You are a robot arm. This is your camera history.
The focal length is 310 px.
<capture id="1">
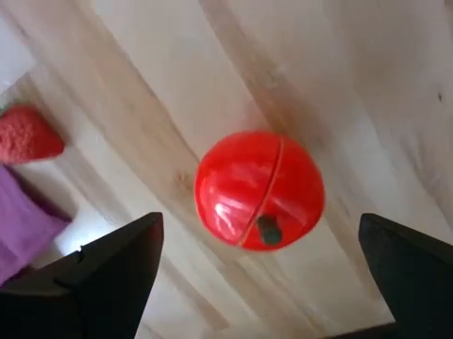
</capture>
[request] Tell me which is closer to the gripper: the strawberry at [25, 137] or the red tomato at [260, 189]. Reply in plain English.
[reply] Of the strawberry at [25, 137] and the red tomato at [260, 189], the one with less distance to the fingertips is the red tomato.
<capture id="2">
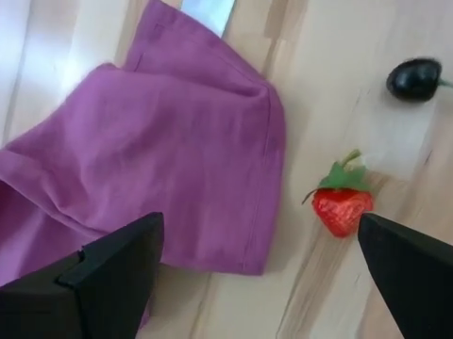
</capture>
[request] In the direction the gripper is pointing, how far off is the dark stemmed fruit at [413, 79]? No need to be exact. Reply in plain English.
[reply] For the fingertips to be even with the dark stemmed fruit at [413, 79], the arm must advance 81 millimeters.
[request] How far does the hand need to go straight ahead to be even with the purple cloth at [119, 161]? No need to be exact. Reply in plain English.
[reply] Measured along the approach axis, the fingertips are short of the purple cloth at [119, 161] by 102 millimeters.
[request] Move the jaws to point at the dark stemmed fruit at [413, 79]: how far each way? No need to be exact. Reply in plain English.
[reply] In the wrist camera view, aligning the jaws with the dark stemmed fruit at [413, 79] takes a move of 90 millimeters to the right and 46 millimeters up.
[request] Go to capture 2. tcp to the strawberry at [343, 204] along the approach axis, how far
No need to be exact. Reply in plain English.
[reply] Measured along the approach axis, the fingertips are short of the strawberry at [343, 204] by 62 millimeters.
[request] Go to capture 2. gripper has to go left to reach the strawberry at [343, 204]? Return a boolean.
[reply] False
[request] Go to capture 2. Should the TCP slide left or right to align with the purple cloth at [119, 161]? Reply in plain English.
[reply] With respect to the fingers, the purple cloth at [119, 161] is located on the left.
